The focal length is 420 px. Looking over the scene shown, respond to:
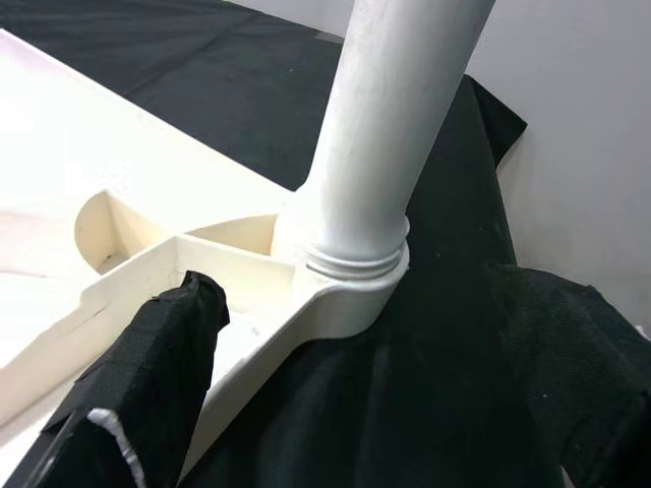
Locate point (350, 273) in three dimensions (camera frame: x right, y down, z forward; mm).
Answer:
(8, 11, 170)

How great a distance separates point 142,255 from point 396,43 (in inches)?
4.37

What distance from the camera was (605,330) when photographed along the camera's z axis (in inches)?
2.71

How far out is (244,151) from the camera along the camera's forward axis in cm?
29.2

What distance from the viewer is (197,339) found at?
0.085 metres

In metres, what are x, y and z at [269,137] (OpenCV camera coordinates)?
(-0.046, -0.082, 0.314)

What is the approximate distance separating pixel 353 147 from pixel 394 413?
0.100m

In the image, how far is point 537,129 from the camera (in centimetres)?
58.1

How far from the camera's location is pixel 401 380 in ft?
0.557

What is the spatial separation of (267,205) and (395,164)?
82 millimetres

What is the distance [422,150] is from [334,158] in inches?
1.23

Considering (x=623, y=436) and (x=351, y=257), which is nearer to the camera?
(x=623, y=436)

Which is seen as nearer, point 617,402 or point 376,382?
point 617,402

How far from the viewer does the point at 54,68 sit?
0.246m

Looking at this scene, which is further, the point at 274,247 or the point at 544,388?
the point at 274,247

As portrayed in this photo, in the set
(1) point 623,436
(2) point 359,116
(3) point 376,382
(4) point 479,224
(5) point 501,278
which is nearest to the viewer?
(1) point 623,436

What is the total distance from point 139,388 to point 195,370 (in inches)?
0.81

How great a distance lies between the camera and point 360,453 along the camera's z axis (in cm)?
14.7

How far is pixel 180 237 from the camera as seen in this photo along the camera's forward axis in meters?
0.161

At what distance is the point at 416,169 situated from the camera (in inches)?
5.98

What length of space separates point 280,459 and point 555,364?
0.100m

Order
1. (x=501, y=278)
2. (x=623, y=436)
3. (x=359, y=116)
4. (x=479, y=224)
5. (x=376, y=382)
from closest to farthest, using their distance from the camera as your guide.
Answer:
(x=623, y=436), (x=501, y=278), (x=359, y=116), (x=376, y=382), (x=479, y=224)

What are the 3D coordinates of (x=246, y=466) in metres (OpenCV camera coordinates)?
(-0.027, 0.072, 0.136)
